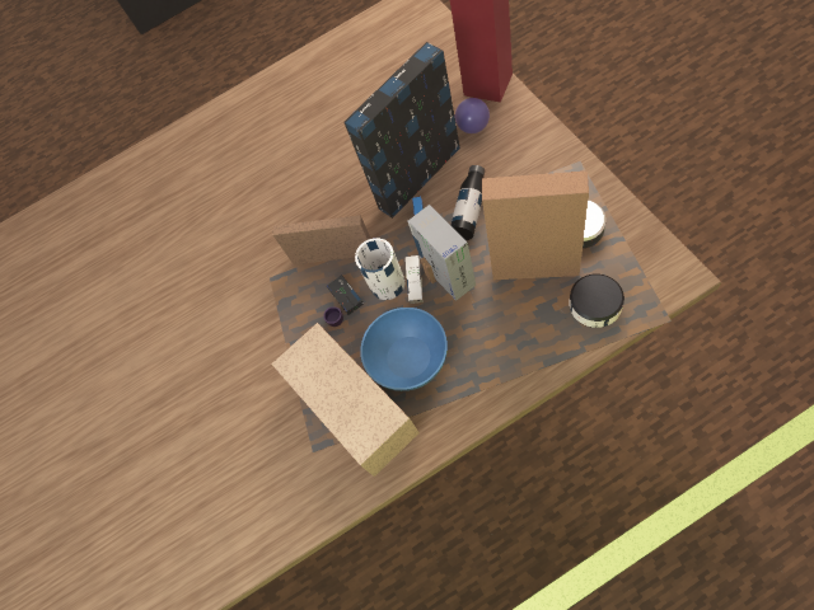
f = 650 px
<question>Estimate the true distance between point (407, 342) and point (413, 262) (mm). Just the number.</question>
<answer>150</answer>
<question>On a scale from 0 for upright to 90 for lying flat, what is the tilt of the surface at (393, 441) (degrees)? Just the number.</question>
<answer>1</answer>
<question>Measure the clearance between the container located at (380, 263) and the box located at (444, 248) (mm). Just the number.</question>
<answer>39</answer>
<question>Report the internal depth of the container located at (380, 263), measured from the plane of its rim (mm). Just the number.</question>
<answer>102</answer>
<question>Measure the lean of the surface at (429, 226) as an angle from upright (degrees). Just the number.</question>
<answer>90</answer>
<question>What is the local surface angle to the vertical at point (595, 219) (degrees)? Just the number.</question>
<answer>89</answer>
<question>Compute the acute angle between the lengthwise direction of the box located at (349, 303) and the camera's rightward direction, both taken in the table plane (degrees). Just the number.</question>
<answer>54</answer>
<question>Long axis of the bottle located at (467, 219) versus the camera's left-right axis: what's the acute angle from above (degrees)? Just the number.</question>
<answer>75</answer>
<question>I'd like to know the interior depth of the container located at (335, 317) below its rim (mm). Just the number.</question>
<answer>14</answer>
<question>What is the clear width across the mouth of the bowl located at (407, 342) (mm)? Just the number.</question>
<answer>137</answer>
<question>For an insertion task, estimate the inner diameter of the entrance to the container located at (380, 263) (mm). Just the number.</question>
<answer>56</answer>
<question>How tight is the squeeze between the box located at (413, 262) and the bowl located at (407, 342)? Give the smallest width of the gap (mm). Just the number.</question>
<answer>38</answer>
